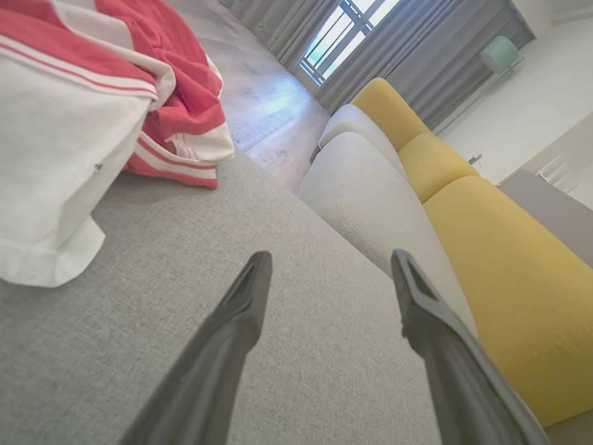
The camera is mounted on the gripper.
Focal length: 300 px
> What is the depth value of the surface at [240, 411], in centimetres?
17.0
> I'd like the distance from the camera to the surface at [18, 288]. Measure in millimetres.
148
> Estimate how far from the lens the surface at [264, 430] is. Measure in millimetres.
173
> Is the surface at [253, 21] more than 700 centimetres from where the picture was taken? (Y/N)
N
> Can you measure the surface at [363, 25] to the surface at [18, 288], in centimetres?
388.1
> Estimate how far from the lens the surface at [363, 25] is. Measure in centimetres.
325.2
